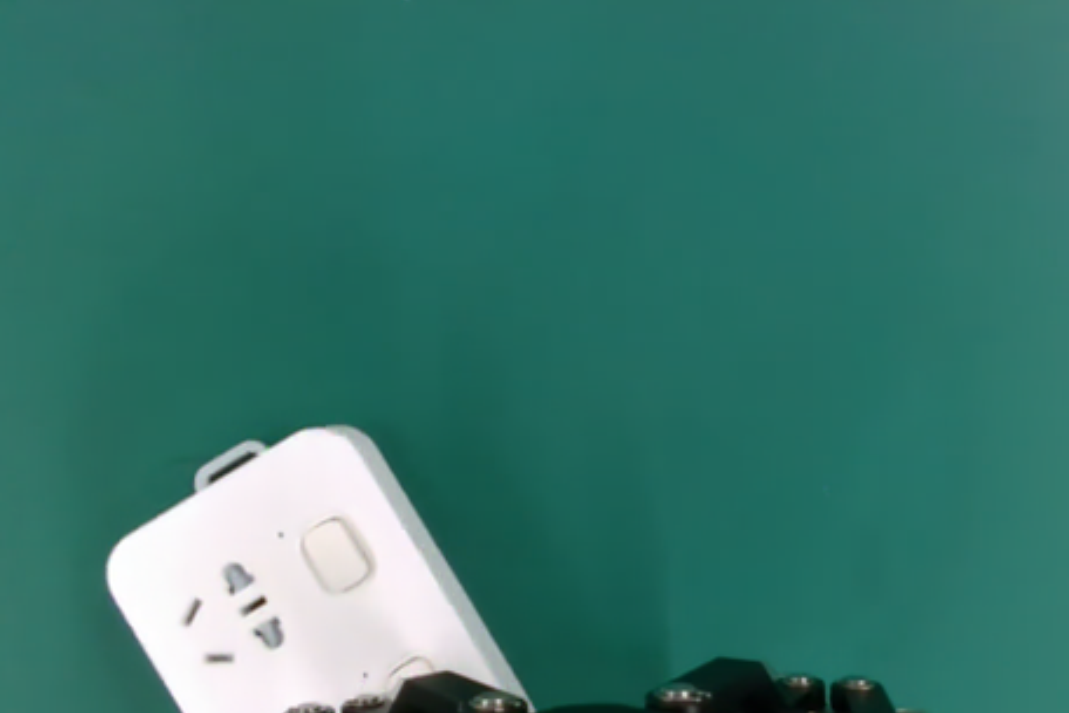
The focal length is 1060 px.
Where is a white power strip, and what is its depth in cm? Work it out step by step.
Location: (284, 585)
Opposite edges: (174, 696), (431, 540)
Span in pixels = √((431 − 174)² + (696 − 540)²) = 301 px
Real span ≈ 7.7 cm
Distance = focal length × real span ÷ span in pixels = 1060 × 7.7 ÷ 301 = 27.1 cm
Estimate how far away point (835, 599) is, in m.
0.301
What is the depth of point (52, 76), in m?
0.306
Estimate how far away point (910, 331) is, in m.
0.302
